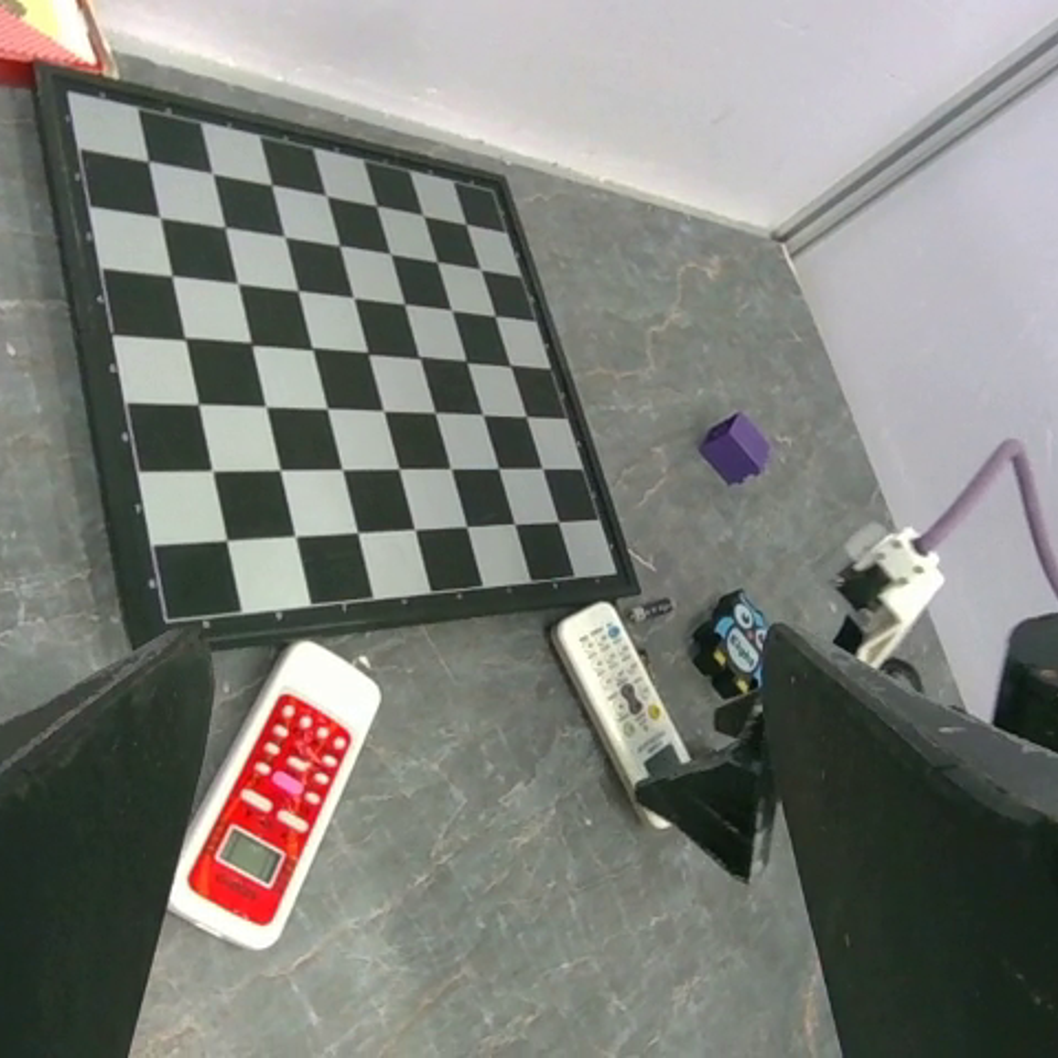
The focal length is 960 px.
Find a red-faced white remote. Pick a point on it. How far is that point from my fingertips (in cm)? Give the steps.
Where the fingertips would meet: at (483, 651), depth ~ 14.9 cm
Red-faced white remote: at (250, 847), depth ~ 40.1 cm
Forward = object depth - fingertip depth = 40.1 - 14.9 = 25.2 cm
Right of the fingertips ~ -10.2 cm
Down from the fingertips ~ 11.4 cm
Distance = sqrt(forward**2 + right**2 + down**2) = sqrt(25.2**2 + (-10.2)**2 + 11.4**2) = 29.5 cm
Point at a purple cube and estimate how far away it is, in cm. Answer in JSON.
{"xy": [737, 450], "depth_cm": 71.7}
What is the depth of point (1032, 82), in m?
0.807
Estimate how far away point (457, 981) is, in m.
0.451
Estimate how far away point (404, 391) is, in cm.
54.5
